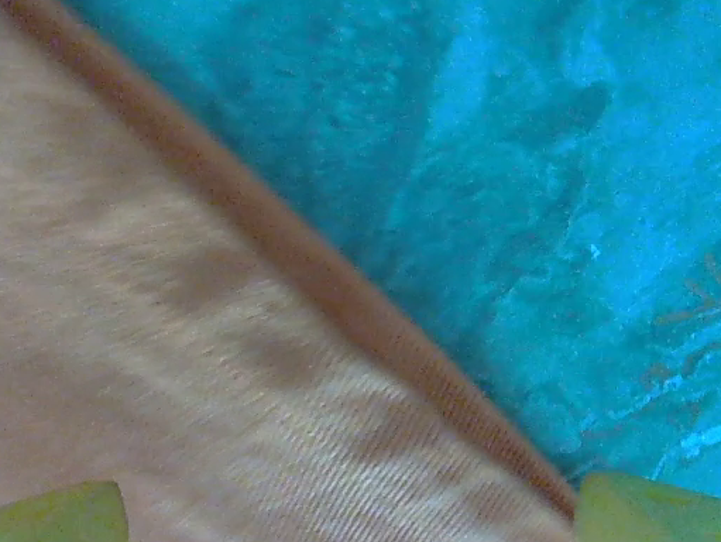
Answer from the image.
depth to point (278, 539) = 0.116 m.
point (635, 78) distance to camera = 0.085 m.
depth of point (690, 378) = 0.105 m.
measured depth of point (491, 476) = 0.108 m.
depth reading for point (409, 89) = 0.085 m.
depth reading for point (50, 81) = 0.083 m.
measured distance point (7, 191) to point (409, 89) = 0.067 m.
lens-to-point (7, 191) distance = 0.089 m.
